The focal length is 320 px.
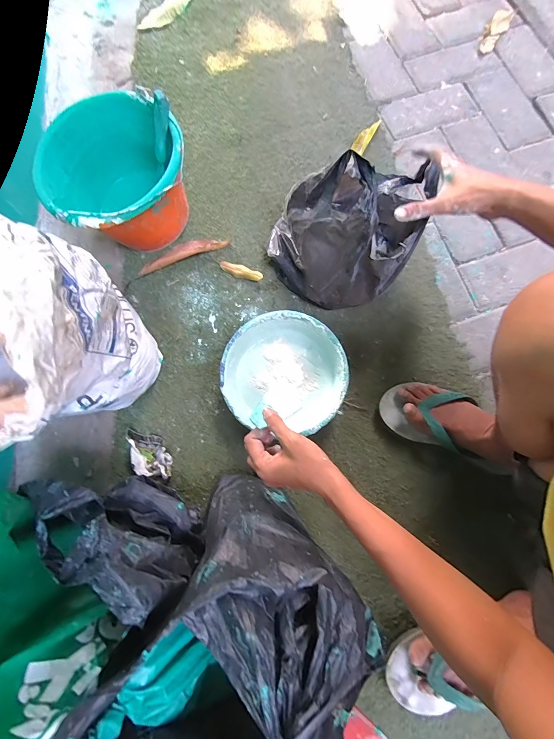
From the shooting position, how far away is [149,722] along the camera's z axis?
338mm

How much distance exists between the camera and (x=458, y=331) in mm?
588

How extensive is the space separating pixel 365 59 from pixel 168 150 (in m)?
0.568

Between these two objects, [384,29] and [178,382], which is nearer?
[178,382]

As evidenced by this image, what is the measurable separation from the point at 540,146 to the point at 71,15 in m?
1.165

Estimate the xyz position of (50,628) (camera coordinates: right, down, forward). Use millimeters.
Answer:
(-246, 281, 345)

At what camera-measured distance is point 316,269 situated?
1.713ft

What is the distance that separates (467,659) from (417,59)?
108.8 cm

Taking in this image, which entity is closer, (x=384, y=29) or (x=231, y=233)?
(x=231, y=233)

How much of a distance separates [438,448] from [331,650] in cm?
37.0

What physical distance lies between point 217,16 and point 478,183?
85.7cm

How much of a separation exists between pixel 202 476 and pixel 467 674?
0.398 m

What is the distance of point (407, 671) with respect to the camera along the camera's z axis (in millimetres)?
461

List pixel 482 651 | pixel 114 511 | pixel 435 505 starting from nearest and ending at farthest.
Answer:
pixel 482 651 < pixel 114 511 < pixel 435 505

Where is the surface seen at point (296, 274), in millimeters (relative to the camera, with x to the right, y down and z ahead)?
(34, -169, 565)

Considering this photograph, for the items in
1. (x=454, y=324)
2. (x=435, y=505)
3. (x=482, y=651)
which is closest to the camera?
(x=482, y=651)

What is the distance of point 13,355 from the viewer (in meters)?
0.184

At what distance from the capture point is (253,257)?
2.041ft

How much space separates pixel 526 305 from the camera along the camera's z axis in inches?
8.62

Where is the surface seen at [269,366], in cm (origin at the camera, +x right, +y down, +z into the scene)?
(-1.3, -0.5, 54.2)

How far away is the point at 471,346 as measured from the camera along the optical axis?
58.0 cm

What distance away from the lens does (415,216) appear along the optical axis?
0.406 meters

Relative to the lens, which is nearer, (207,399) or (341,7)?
(207,399)
